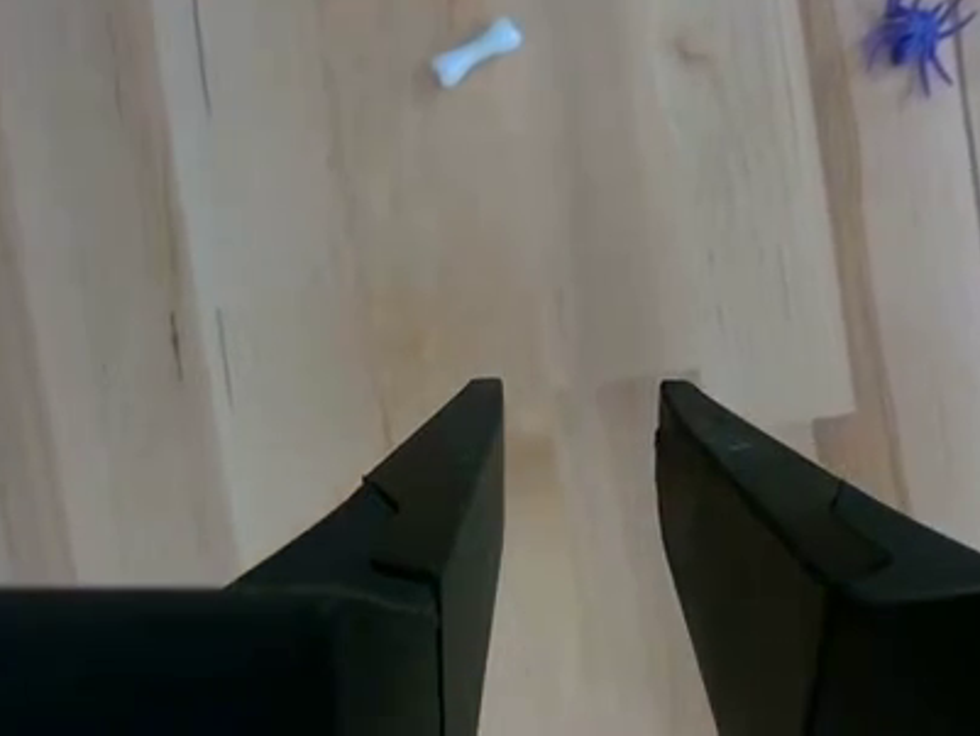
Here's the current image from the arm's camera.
If this photo were flipped horizontally, which side of the purple spider would the white bone appear on, left or right?
1) right
2) left
1) right
Reading the objects left to right like words in a sentence, does the purple spider come before or after the white bone?
1) before
2) after
2) after
